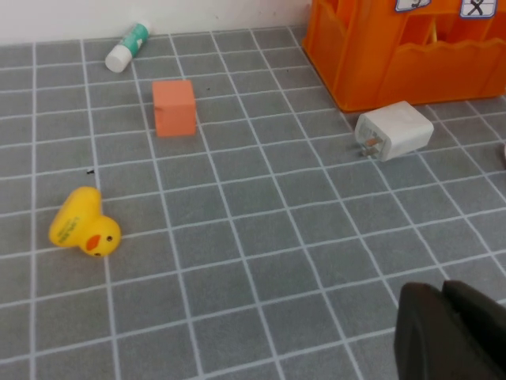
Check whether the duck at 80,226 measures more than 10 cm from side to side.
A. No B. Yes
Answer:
A
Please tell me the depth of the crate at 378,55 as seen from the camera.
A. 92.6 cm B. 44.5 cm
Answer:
B
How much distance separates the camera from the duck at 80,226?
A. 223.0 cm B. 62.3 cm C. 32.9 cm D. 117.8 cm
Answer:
C
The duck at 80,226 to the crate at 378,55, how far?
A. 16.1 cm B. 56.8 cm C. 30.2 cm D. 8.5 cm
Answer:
C
